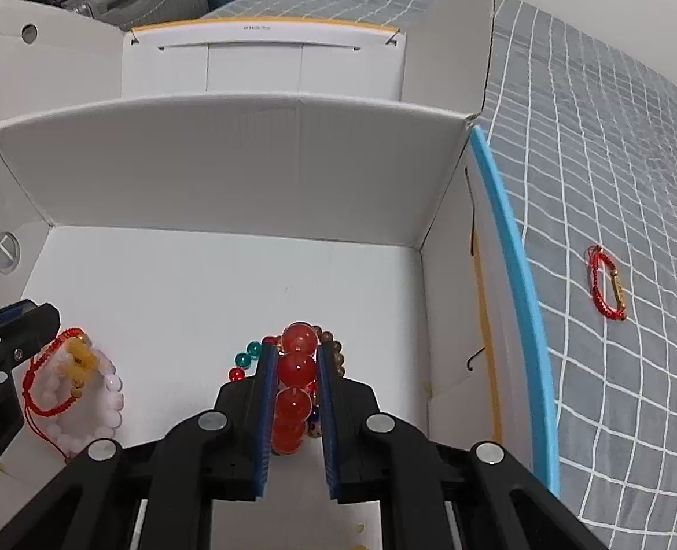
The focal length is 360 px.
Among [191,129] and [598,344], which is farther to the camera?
[598,344]

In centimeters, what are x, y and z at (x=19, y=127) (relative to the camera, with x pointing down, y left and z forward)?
(-10.0, 21.3, 15.2)

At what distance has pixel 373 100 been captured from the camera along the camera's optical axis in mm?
167

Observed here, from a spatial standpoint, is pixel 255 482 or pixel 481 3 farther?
pixel 481 3

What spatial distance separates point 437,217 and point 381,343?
0.089m

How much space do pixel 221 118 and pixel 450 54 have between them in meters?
0.161

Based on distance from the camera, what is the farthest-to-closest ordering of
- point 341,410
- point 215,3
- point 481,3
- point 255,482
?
point 215,3 > point 481,3 > point 341,410 > point 255,482

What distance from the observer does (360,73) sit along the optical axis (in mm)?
353

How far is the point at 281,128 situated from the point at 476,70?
4.55 inches

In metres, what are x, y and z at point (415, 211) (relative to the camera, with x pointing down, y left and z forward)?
(-0.042, -0.052, 0.232)

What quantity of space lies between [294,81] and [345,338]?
29.0 centimetres

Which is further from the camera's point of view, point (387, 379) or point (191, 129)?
point (387, 379)

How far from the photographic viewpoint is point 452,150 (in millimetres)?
186

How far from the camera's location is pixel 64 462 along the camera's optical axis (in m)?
0.156

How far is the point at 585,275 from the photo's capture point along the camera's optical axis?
0.269m

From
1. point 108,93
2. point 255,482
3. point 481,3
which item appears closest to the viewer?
point 255,482

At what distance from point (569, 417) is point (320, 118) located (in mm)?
257

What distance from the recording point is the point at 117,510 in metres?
0.047

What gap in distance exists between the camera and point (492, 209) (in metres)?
0.147

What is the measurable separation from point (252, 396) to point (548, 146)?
470 mm

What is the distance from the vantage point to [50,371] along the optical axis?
18.1cm

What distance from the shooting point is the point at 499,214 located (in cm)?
14.1

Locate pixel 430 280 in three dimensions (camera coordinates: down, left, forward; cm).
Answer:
(0.4, -6.2, 23.7)
